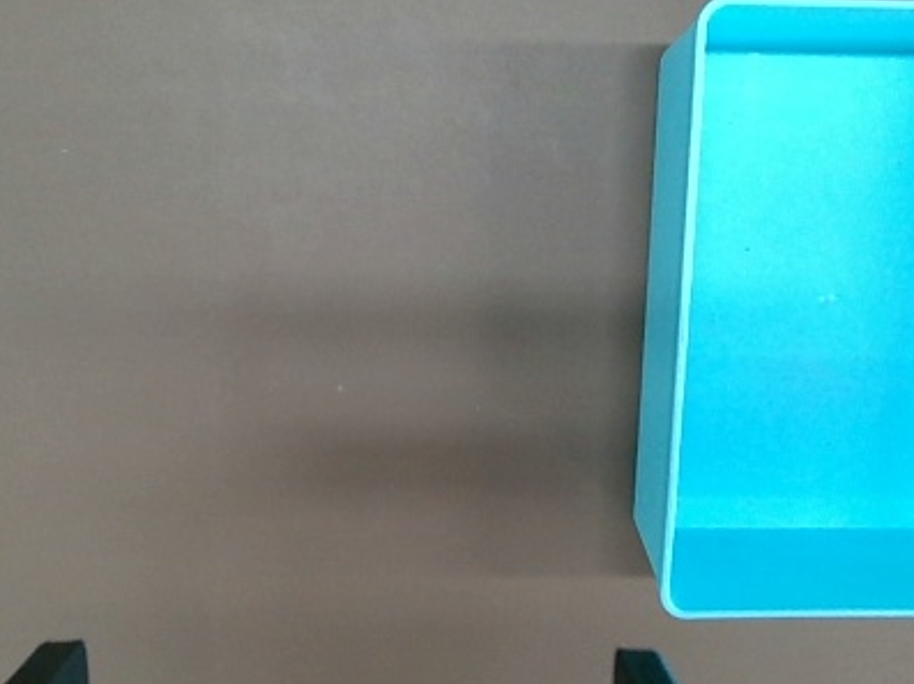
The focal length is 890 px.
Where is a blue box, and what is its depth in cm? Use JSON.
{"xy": [901, 261], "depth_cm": 54.3}
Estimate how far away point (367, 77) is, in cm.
52.3
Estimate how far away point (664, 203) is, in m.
0.499
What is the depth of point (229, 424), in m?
0.562
